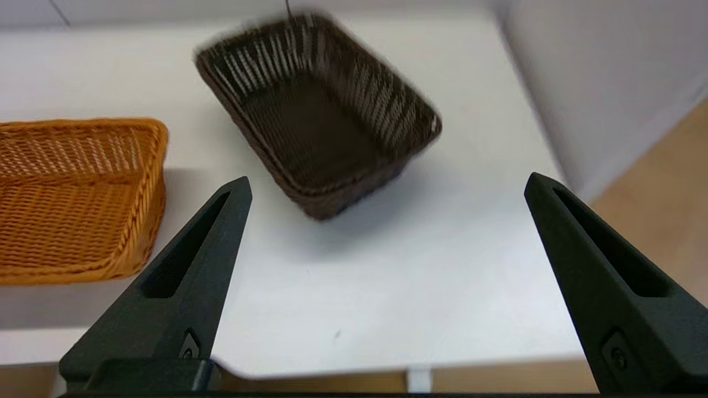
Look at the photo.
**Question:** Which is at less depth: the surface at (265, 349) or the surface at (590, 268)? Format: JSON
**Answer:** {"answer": "surface at (590, 268)"}

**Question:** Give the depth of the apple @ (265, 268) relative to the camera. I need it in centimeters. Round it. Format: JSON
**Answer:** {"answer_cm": null}

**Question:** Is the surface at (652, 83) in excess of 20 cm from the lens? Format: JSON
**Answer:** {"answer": true}

